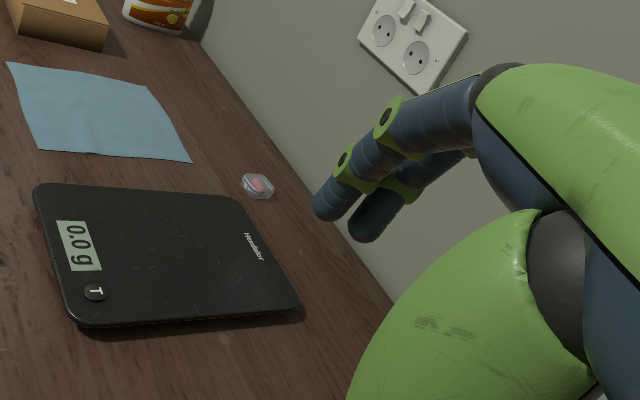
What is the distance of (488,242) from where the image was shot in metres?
0.083

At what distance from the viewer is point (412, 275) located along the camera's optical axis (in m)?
0.661

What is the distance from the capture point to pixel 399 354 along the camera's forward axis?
88mm

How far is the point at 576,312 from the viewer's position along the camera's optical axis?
0.243 feet

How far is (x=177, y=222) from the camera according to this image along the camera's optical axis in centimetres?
57.1

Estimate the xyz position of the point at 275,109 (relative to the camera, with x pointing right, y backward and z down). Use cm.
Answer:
(-6.7, -87.6, -13.6)

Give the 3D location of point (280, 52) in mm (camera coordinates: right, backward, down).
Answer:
(-59, -875, -221)

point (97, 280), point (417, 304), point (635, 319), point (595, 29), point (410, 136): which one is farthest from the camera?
point (595, 29)

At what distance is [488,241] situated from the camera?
0.273 ft

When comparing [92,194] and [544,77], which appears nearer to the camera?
[544,77]

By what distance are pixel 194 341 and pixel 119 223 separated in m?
0.132

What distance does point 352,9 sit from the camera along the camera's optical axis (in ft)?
2.500

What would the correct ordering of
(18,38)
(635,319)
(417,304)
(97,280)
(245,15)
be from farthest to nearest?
(245,15), (18,38), (97,280), (417,304), (635,319)

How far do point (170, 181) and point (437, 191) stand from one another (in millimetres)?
297

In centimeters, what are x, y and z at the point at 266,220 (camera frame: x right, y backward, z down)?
(-6.3, -68.6, 2.4)

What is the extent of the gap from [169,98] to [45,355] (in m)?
0.482

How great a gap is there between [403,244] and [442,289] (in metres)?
0.595

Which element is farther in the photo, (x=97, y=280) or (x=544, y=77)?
(x=97, y=280)

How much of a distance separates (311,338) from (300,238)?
159 mm

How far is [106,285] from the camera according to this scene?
0.463 metres

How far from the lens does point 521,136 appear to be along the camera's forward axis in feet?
0.316

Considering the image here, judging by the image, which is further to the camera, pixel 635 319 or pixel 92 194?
pixel 92 194

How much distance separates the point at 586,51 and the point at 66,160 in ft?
1.682
